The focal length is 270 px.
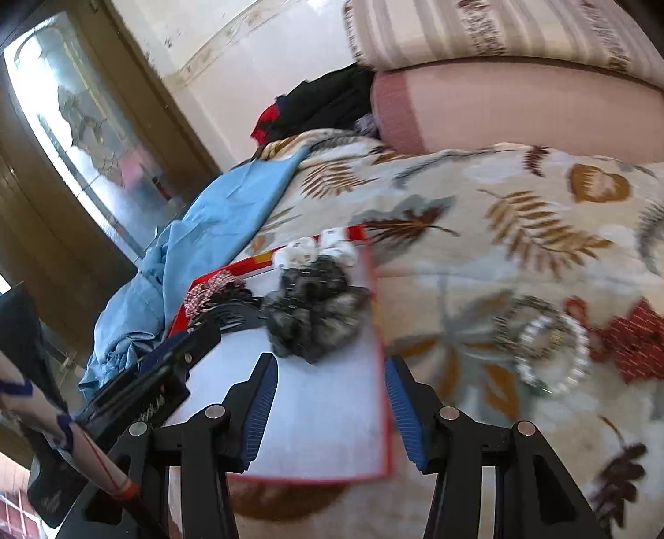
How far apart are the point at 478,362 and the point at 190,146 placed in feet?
4.255

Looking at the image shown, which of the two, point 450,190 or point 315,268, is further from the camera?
point 450,190

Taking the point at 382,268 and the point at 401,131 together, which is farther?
the point at 401,131

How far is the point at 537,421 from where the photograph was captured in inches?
4.98

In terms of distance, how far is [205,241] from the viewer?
1.646 feet

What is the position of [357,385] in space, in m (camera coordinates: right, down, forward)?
(0.020, 0.092, 0.201)

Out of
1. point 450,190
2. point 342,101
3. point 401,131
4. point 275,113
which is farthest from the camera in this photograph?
point 275,113

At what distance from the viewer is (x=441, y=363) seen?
19.4 centimetres

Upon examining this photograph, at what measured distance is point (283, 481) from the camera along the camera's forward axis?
13.9cm

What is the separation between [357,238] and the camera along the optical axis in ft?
1.043

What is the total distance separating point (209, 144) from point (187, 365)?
1.248m

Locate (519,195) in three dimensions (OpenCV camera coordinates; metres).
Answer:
(0.246, -0.103, 0.286)

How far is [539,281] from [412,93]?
0.443 metres

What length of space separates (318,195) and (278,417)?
0.384 m

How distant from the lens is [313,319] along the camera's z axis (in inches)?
8.79

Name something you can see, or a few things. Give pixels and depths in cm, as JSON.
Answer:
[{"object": "grey-black scrunchie", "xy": [313, 314], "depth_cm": 22.6}]

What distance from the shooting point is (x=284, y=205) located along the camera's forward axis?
505mm

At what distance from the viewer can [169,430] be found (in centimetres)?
6.0
